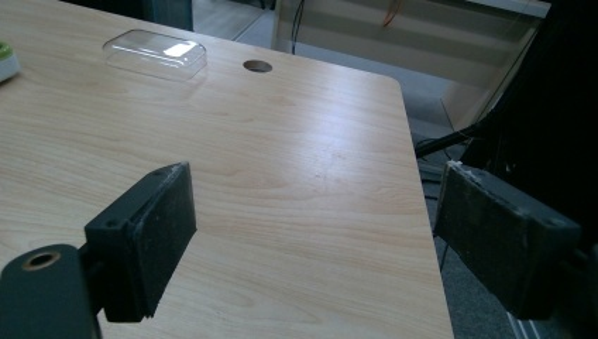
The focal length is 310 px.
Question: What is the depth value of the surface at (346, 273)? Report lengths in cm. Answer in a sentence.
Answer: In camera coordinates, the surface at (346, 273) has a depth of 24.4 centimetres.

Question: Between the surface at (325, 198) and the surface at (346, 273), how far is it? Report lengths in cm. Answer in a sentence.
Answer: As the crow flies, the surface at (346, 273) to the surface at (325, 198) is 8.1 centimetres.

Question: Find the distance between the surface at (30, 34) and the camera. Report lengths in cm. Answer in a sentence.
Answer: The camera sees the surface at (30, 34) at a depth of 47.4 centimetres.

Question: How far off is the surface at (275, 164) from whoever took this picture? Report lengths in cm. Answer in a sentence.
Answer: The camera sees the surface at (275, 164) at a depth of 33.0 centimetres.

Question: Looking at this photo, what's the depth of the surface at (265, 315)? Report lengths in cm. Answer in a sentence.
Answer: The depth of the surface at (265, 315) is 21.0 centimetres.

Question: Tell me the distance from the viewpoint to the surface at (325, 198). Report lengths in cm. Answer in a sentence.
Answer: Looking through the camera, the surface at (325, 198) is about 30.3 centimetres away.

